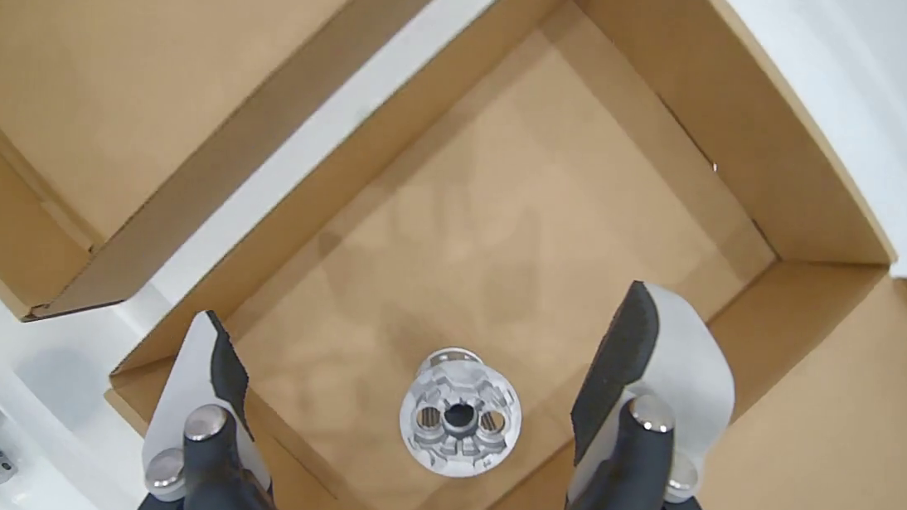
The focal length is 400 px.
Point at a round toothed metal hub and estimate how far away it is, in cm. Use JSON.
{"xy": [462, 417], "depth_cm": 18.7}
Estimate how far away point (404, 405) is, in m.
0.187
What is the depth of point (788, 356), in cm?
18.2
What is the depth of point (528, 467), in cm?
24.8
